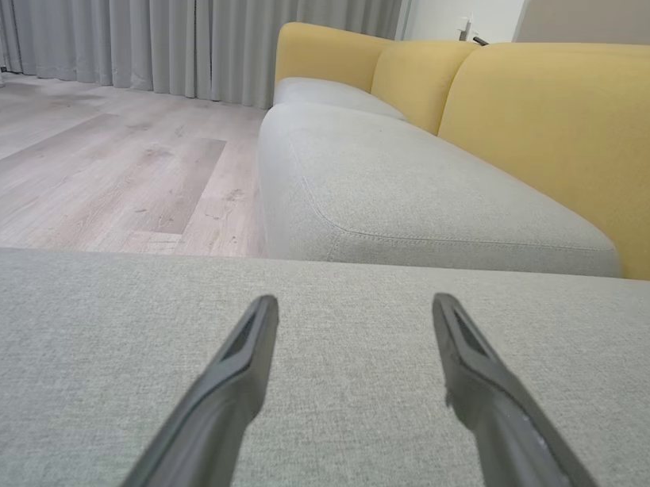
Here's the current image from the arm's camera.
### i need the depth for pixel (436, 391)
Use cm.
19 cm.

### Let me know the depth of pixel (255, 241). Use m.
1.15 m.

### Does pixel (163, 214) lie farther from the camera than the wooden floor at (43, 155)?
Nope.

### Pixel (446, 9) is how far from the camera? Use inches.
91 in.

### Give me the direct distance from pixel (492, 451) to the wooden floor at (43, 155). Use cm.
187 cm.

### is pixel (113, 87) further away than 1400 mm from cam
Yep.

